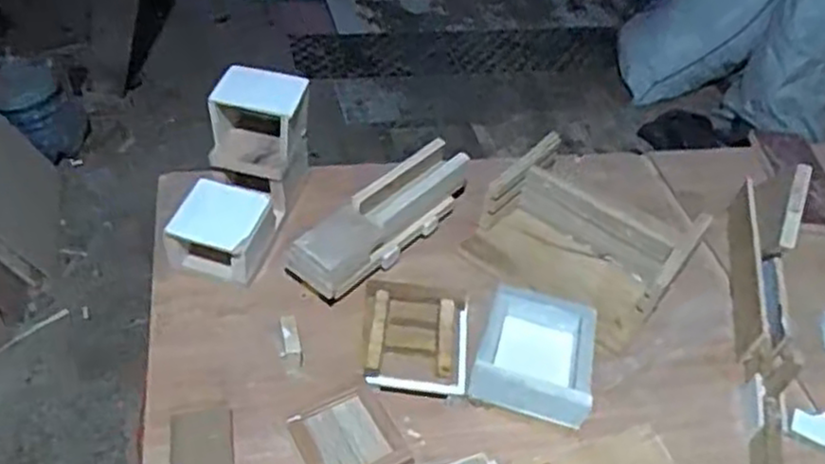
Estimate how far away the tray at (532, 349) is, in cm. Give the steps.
Endpoints: (470, 371), (592, 405)
True size ~ 15.1 cm
Apparent size = sqrt((592 - 470)**2 + (405 - 371)**2) = 127 px
Focal length ~ 740 px
Distance = focal length * true size / apparent size = 740 * 15.1 / 127 = 88.0 cm
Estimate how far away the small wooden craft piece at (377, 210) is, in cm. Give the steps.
Endpoints: (301, 283), (467, 155)
True size ~ 28.6 cm
Apparent size = sqrt((467 - 301)**2 + (283 - 155)**2) = 210 px
Distance = focal length * true size / apparent size = 740 * 28.6 / 210 = 100.8 cm
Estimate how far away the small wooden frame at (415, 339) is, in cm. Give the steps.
Endpoints: (415, 285), (415, 394)
True size ~ 13.1 cm
Apparent size = 394 - 285 = 109 px
Distance = focal length * true size / apparent size = 740 * 13.1 / 109 = 88.9 cm
